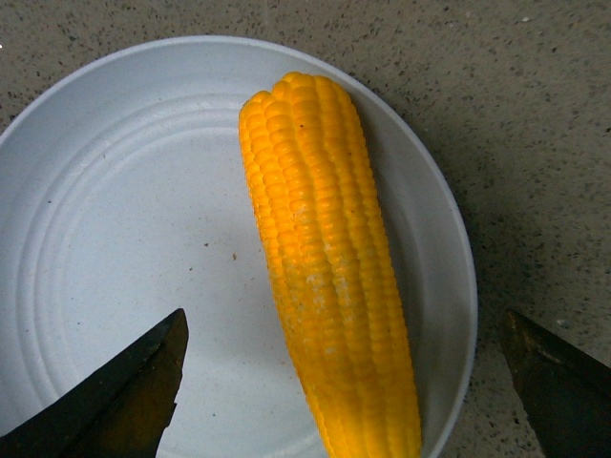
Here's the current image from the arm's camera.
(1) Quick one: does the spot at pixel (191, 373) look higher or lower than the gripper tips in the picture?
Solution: Lower.
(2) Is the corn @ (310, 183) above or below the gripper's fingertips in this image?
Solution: Above.
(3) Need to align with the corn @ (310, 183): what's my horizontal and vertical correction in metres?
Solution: 0.007 m to the left, 0.021 m up.
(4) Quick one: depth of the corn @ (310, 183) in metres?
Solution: Approximately 0.126 m.
